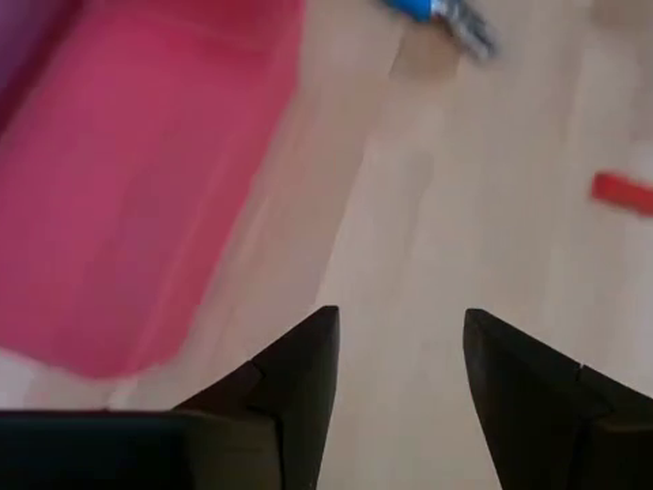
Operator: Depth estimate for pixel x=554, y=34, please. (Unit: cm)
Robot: 34.6 cm
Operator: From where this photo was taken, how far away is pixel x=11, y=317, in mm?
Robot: 280 mm
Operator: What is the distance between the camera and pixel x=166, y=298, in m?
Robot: 0.282 m
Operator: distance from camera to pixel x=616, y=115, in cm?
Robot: 32.2 cm
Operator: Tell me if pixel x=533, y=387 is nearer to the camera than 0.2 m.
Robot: yes
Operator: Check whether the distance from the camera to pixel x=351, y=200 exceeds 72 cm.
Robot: no
